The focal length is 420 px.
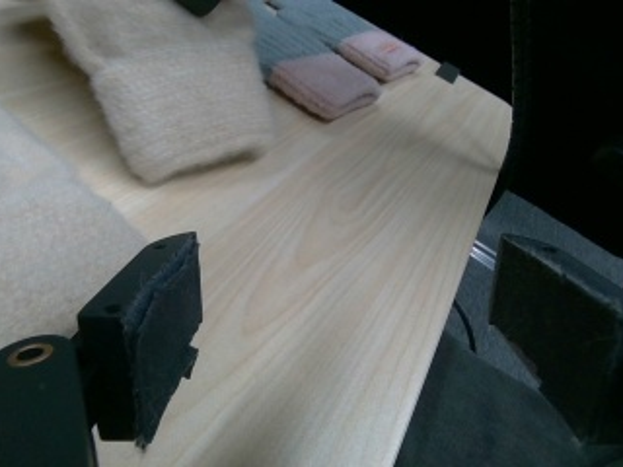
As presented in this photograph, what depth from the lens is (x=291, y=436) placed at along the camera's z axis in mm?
136

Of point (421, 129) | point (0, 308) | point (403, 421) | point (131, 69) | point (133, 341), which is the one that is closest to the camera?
point (133, 341)

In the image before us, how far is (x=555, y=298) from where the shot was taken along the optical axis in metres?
0.081

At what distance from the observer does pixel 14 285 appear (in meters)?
0.131

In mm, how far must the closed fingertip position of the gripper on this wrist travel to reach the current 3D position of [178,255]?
45

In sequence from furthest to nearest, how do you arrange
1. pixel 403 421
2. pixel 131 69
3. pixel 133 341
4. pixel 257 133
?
pixel 257 133 > pixel 131 69 > pixel 403 421 > pixel 133 341

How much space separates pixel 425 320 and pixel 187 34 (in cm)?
17.1

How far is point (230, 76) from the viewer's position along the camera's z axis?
206 millimetres

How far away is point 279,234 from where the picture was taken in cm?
19.6

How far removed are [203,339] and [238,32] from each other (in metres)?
0.153

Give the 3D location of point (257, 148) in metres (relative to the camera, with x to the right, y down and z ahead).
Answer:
(-0.028, -0.044, 0.221)

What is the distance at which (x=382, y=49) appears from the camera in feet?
1.207

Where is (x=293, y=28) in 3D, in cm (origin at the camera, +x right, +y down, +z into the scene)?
(-1.5, -16.8, 34.4)

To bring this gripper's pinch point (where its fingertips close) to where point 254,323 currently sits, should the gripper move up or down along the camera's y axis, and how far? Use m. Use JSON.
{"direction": "down", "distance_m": 0.027}

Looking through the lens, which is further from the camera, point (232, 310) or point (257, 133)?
point (257, 133)

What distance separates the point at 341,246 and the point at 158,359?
0.447ft

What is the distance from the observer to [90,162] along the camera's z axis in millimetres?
186

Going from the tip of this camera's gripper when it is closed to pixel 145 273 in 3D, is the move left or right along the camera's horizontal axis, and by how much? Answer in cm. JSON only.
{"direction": "left", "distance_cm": 4.0}

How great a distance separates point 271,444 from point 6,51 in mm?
234

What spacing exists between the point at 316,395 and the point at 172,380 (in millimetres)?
78

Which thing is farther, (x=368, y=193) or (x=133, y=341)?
(x=368, y=193)

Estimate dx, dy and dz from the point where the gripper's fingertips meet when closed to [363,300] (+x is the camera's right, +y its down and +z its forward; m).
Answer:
(0.013, 0.022, 0.072)

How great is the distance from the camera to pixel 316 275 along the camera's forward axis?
0.613ft

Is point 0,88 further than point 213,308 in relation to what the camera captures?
Yes

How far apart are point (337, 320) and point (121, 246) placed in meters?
0.088

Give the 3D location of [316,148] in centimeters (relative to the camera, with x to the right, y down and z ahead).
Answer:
(0.3, -5.1, 25.4)

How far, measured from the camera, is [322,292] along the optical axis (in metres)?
0.181
